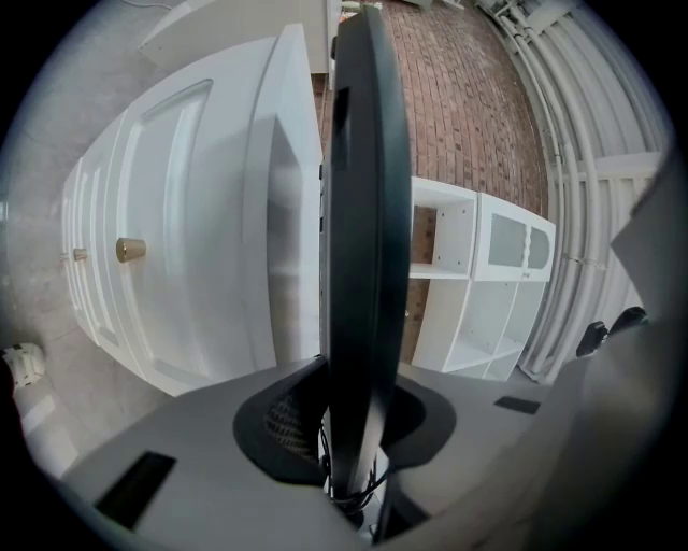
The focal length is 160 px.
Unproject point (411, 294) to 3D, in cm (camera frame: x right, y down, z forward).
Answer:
(35.5, 10.6, 79.9)

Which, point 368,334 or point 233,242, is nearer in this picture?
point 368,334

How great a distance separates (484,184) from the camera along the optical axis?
2.204 feet

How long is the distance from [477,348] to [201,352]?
3.316ft

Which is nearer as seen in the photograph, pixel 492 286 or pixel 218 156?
pixel 218 156

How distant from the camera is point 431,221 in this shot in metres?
0.71

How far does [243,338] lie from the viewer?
0.10 metres

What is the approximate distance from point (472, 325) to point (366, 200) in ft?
3.37

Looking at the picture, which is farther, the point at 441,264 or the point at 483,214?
the point at 441,264

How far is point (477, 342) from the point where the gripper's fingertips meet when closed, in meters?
0.96

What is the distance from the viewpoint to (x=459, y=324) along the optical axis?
510mm

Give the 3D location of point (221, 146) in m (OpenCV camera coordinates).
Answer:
(-0.077, -0.081, 0.073)

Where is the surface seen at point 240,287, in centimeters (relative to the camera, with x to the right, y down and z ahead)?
(-6.5, 0.9, 9.2)

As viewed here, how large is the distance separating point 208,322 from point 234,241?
0.07m

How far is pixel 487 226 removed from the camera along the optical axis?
0.42 meters

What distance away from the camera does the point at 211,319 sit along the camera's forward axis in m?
0.10

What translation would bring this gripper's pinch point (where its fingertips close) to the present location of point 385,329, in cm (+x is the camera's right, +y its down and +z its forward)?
(0.8, -3.3, -5.3)

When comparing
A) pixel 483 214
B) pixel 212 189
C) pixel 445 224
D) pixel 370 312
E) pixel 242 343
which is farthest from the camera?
pixel 445 224

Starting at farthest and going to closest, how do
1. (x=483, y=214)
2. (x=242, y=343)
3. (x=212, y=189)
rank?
(x=483, y=214), (x=242, y=343), (x=212, y=189)

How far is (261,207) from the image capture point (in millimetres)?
85

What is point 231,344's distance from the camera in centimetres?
10.3

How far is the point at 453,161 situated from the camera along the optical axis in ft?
2.12

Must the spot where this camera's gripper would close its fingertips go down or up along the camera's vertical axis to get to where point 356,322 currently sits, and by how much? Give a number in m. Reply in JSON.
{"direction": "up", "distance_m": 0.036}

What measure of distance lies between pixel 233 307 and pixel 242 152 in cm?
9.9

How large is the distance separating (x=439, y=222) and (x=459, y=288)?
0.29 metres

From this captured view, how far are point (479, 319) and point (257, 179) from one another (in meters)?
1.02

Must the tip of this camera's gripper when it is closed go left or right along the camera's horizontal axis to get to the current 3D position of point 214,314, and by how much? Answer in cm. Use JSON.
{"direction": "left", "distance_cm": 10.0}
